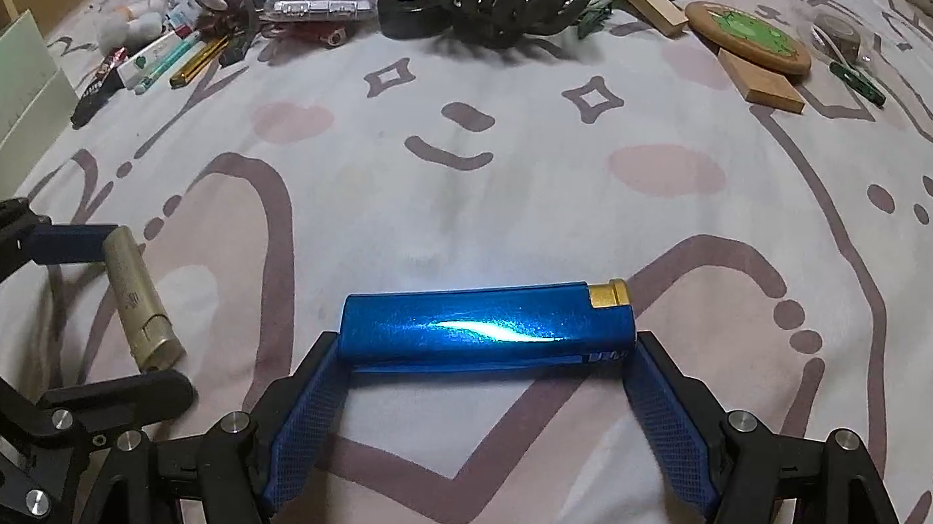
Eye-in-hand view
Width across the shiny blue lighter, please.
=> 2.2 cm
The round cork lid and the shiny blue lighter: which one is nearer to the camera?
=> the shiny blue lighter
